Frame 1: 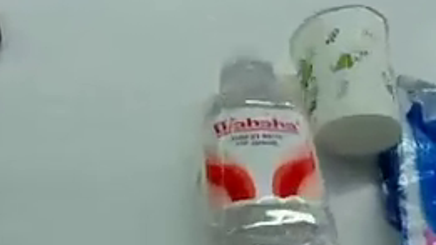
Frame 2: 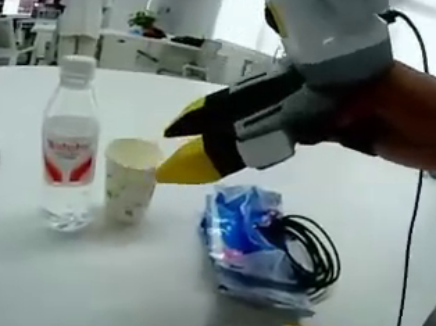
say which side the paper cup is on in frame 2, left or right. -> Left.
